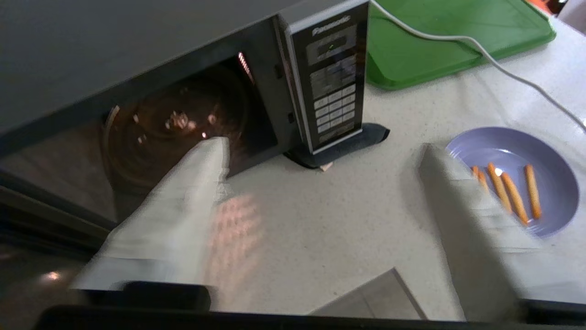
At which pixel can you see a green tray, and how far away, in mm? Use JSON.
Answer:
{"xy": [435, 45], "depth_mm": 621}

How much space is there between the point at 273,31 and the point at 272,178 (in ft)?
0.909

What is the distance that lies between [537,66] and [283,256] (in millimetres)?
611

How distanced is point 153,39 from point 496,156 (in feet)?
1.816

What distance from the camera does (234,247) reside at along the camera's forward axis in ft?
1.643

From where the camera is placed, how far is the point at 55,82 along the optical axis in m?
0.349

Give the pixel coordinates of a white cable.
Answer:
(502, 69)

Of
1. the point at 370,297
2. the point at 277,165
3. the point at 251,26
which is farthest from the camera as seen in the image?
the point at 277,165

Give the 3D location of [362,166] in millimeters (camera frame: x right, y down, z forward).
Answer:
(123, 0, 528)

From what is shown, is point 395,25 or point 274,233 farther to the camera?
point 395,25

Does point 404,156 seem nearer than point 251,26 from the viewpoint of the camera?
No

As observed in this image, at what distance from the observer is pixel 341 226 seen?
0.485m

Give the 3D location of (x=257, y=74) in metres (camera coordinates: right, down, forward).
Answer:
(-0.046, -0.117, 0.374)

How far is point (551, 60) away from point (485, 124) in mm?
209

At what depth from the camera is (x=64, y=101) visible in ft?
1.076

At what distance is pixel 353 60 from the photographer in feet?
1.235

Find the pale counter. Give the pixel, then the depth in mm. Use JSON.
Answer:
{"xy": [320, 220], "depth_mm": 495}

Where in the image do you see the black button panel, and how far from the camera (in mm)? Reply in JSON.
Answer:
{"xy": [332, 92], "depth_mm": 404}

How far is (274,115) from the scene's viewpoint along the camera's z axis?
44.5 centimetres

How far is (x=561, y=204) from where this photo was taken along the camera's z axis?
44.6 cm

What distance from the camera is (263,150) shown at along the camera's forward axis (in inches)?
21.12
